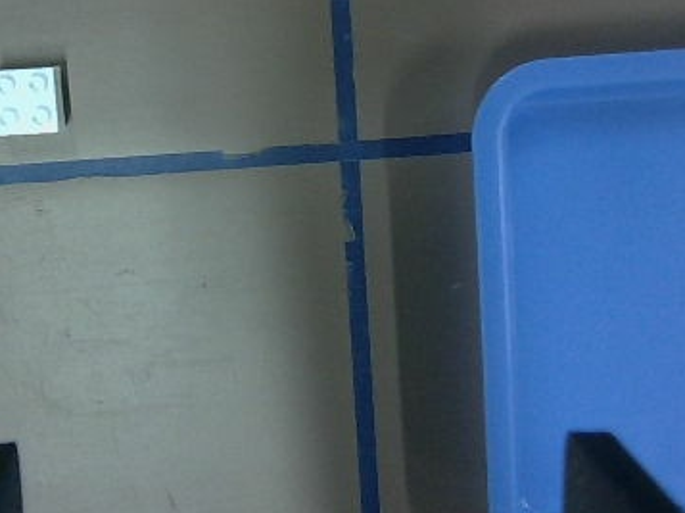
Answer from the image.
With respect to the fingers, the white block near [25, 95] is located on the left.
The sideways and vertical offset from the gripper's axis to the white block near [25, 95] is 4.2 inches to the left and 1.9 inches up.
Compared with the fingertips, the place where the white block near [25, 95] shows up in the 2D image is higher.
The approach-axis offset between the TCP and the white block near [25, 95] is 11.0 inches.
